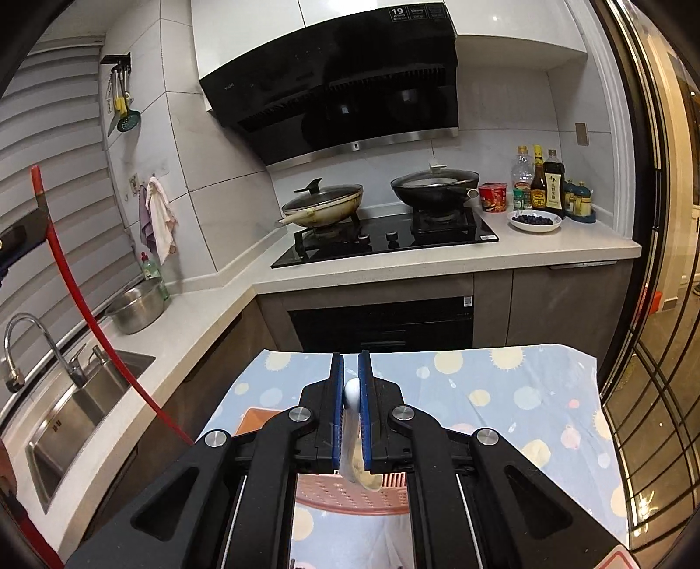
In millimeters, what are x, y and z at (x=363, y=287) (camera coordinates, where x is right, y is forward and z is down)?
(33, 783, -20)

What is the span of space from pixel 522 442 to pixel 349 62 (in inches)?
40.79

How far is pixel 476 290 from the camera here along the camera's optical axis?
717 mm

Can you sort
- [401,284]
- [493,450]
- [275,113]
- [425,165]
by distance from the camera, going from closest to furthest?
[493,450]
[401,284]
[275,113]
[425,165]

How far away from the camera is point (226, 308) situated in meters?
0.729

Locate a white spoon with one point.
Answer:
[352, 390]

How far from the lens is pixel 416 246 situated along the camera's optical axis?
787mm

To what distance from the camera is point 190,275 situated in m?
0.904

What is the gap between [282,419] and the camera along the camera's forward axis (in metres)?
0.075

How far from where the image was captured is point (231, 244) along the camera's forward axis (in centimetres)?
95.1

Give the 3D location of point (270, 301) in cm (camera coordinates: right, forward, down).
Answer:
(-27.1, 87.7, 2.3)

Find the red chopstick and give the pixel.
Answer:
(86, 314)

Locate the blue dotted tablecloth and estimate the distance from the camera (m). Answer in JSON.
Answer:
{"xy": [502, 394], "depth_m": 0.361}

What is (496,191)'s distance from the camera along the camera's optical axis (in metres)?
0.923

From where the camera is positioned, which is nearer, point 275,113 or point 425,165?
point 275,113

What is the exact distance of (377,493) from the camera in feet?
0.698

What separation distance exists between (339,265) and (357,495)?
65.7 cm

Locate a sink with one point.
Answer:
(79, 416)

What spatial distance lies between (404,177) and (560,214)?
2.055 ft

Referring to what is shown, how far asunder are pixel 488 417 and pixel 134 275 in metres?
1.319

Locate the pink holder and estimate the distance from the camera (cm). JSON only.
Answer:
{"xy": [351, 494], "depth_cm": 22.0}

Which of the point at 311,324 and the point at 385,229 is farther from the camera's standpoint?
the point at 385,229
